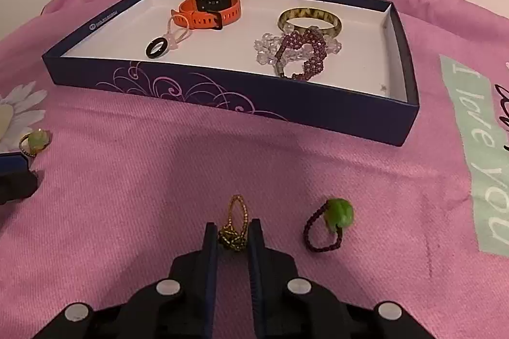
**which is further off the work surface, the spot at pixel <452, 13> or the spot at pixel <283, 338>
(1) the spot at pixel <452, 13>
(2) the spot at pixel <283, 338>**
2

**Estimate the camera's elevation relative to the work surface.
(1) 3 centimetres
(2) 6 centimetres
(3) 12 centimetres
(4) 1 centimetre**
3

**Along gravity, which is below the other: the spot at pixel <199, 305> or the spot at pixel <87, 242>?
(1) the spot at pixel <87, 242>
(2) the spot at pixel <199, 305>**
1

